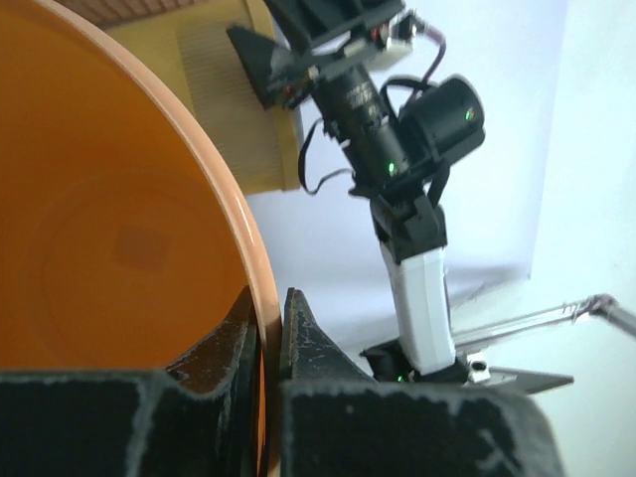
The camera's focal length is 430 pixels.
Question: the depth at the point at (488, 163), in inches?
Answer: 32.3

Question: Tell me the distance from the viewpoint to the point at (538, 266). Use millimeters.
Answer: 928

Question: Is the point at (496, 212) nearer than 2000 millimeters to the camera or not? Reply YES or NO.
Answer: YES.

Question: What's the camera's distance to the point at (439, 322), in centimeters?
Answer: 51.7

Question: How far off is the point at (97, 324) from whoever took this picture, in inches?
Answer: 7.7

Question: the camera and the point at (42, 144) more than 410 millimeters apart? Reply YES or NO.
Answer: NO.

